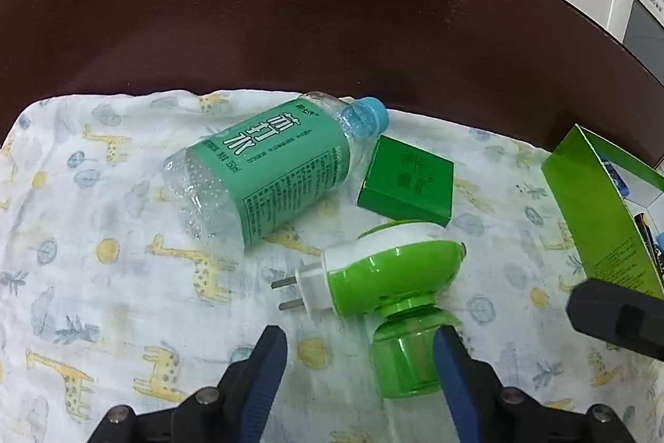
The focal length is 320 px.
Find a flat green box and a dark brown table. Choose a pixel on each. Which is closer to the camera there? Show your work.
Flat green box: pixel (407, 182), depth ≈ 20.3 cm
Dark brown table: pixel (284, 24), depth ≈ 17.0 cm
Depths: 17.0 < 20.3
Closer to the camera: dark brown table
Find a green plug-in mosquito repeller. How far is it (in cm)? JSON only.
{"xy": [389, 276], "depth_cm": 13.1}
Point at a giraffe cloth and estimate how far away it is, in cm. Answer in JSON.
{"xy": [100, 302], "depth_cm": 13.2}
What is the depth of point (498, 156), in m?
0.28
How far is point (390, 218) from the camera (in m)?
0.21
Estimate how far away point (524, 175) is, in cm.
28.5
